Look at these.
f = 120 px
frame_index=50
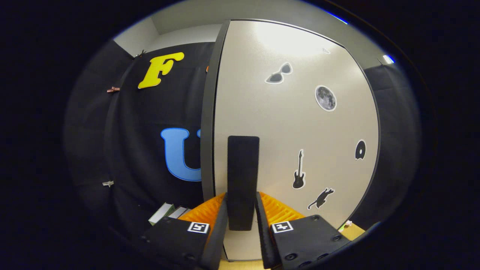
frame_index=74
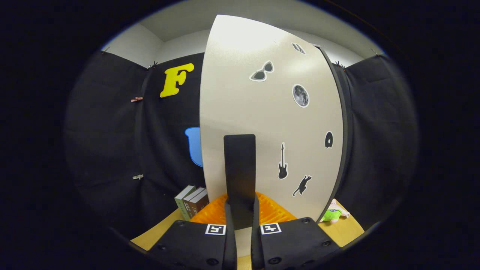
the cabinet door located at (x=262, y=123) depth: 14.2 cm
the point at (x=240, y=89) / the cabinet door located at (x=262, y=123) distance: 5.4 cm
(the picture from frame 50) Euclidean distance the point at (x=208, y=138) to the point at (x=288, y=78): 13.1 cm
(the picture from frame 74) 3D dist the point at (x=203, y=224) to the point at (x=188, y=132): 77.7 cm
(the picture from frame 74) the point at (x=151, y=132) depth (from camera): 70.2 cm
